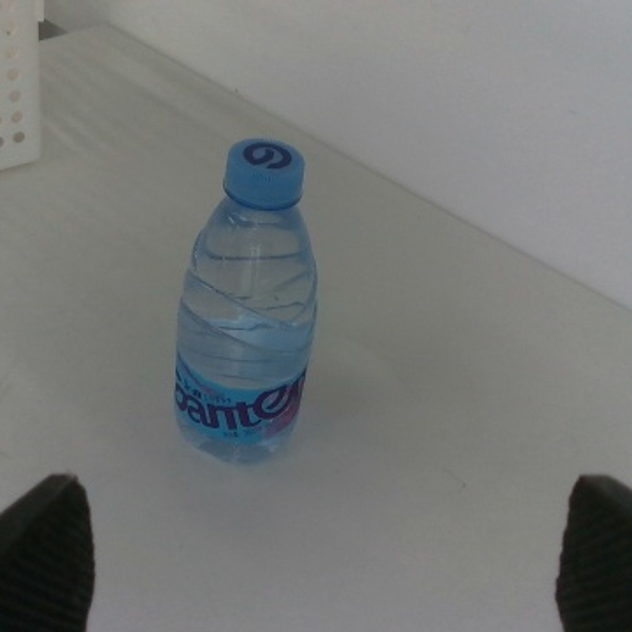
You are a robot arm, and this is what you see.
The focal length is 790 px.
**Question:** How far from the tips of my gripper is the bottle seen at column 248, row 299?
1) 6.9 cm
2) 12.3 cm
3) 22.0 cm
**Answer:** 3) 22.0 cm

